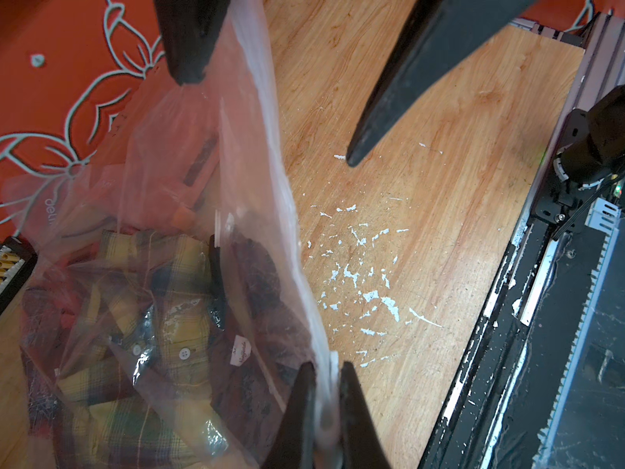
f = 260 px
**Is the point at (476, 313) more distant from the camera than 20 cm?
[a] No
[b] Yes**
[b] Yes

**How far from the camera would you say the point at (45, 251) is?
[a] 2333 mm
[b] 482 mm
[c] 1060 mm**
[b] 482 mm

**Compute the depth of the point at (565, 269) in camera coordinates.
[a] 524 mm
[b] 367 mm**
[b] 367 mm

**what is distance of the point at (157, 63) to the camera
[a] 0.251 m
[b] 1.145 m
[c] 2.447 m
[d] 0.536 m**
[d] 0.536 m

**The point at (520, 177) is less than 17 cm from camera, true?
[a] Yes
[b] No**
[b] No

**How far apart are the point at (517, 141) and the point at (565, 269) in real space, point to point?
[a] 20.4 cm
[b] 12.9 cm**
[a] 20.4 cm

